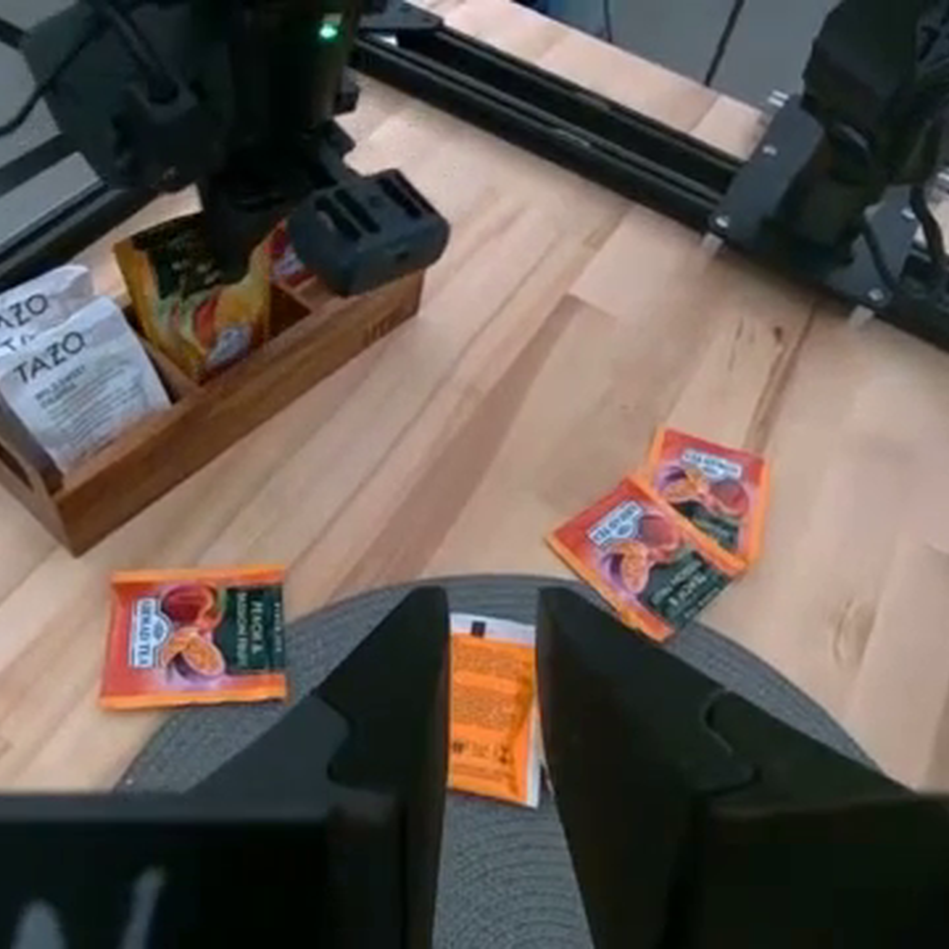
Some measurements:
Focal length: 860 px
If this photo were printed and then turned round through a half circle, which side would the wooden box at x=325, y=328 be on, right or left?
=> right
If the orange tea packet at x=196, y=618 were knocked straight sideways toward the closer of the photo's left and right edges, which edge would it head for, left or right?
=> left
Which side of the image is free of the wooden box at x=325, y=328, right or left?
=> right
